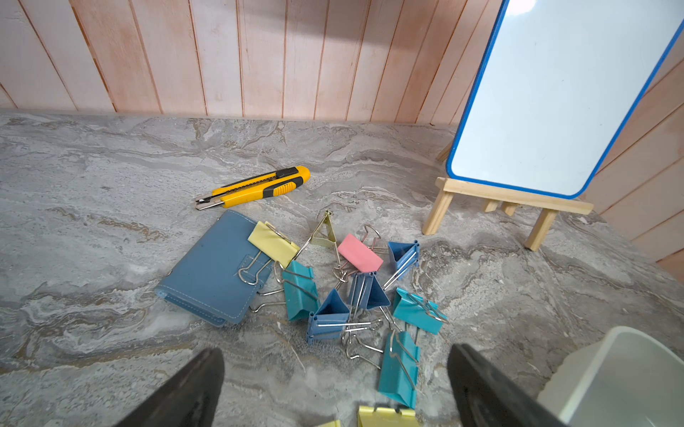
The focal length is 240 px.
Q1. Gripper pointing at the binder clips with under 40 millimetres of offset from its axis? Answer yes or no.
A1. no

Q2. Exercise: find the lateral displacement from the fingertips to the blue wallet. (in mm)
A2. left: 117 millimetres

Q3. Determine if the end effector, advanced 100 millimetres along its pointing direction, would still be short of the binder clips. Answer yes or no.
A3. no

